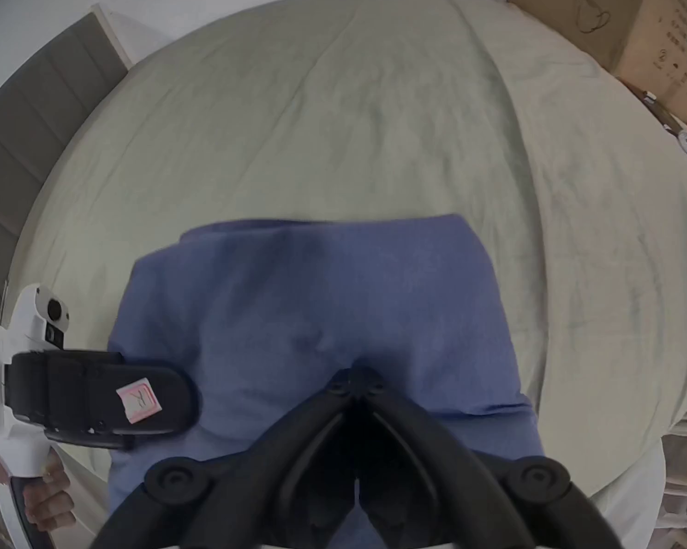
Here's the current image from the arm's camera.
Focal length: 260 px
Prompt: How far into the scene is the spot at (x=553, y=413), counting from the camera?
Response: Depth: 4.1 inches.

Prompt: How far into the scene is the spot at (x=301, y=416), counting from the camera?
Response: Depth: 2.9 inches.

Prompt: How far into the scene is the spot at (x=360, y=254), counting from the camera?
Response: Depth: 6.3 inches.

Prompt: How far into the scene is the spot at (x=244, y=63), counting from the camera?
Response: Depth: 11.5 inches.

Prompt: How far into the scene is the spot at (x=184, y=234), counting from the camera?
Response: Depth: 7.1 inches.

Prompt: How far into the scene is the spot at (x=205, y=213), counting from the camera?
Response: Depth: 7.3 inches.

